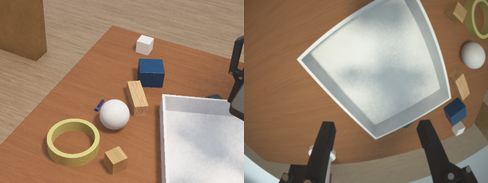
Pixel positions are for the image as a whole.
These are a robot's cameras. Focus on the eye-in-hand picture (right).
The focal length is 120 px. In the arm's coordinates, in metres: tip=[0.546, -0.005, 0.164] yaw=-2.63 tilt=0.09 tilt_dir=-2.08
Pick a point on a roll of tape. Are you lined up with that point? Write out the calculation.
Roll of tape: pixel (471, 18)
Where the gripper would land: (365, 65)
Offset right in the image ≈ 0.203 m
Offset up in the image ≈ 0.115 m
Image right, in the arm's axes = (cos(yaw), sin(yaw)) = (cos(-2.63), sin(-2.63)) = (-0.872, -0.490)
Image up, in the arm's axes = (-sin(yaw), cos(yaw)) = (0.490, -0.872)
Move = offset right × image right + offset up × image up = 0.203 × (-0.872, -0.490) + 0.115 × (0.490, -0.872) = (-0.121, -0.200) m
Target = tip + move = (0.546, -0.005) + (-0.121, -0.200) = (0.425, -0.205) m
Distance to move = √((-0.121)² + (-0.200)²) = 0.234 m
Lined up (within 0.02 m)? 0.234 ≥ 0.02, so no
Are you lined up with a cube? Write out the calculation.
Cube: pixel (455, 12)
Where the gripper would land: (365, 65)
Offset right in the image ≈ 0.150 m
Offset up in the image ≈ 0.113 m
Image right, in the arm's axes = (cos(yaw), sin(yaw)) = (cos(-2.63), sin(-2.63)) = (-0.872, -0.490)
Image up, in the arm's axes = (-sin(yaw), cos(yaw)) = (0.490, -0.872)
Move = offset right × image right + offset up × image up = 0.150 × (-0.872, -0.490) + 0.113 × (0.490, -0.872) = (-0.075, -0.172) m
Target = tip + move = (0.546, -0.005) + (-0.075, -0.172) = (0.471, -0.177) m
Distance to move = √((-0.075)² + (-0.172)²) = 0.188 m
Lined up (within 0.02 m)? 0.188 ≥ 0.02, so no
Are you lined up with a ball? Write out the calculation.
Ball: pixel (473, 55)
Where the gripper would land: (365, 65)
Offset right in the image ≈ 0.201 m
Offset up in the image ≈ 0.043 m
Image right, in the arm's axes = (cos(yaw), sin(yaw)) = (cos(-2.63), sin(-2.63)) = (-0.872, -0.490)
Image up, in the arm's axes = (-sin(yaw), cos(yaw)) = (0.490, -0.872)
Move = offset right × image right + offset up × image up = 0.201 × (-0.872, -0.490) + 0.043 × (0.490, -0.872) = (-0.154, -0.136) m
Target = tip + move = (0.546, -0.005) + (-0.154, -0.136) = (0.392, -0.141) m
Distance to move = √((-0.154)² + (-0.136)²) = 0.205 m
Lined up (within 0.02 m)? 0.205 ≥ 0.02, so no
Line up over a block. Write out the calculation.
Block: pixel (459, 83)
Where the gripper would land: (365, 65)
Offset right in the image ≈ 0.206 m
Offset up in the image ≈ -0.030 m
Image right, in the arm's axes = (cos(yaw), sin(yaw)) = (cos(-2.63), sin(-2.63)) = (-0.872, -0.490)
Image up, in the arm's axes = (-sin(yaw), cos(yaw)) = (0.490, -0.872)
Move = offset right × image right + offset up × image up = 0.206 × (-0.872, -0.490) + (-0.030) × (0.490, -0.872) = (-0.194, -0.075) m
Target = tip + move = (0.546, -0.005) + (-0.194, -0.075) = (0.352, -0.080) m
Distance to move = √((-0.194)² + (-0.075)²) = 0.208 m
Lined up before moving (within 0.02 m)? 0.208 ≥ 0.02, so no
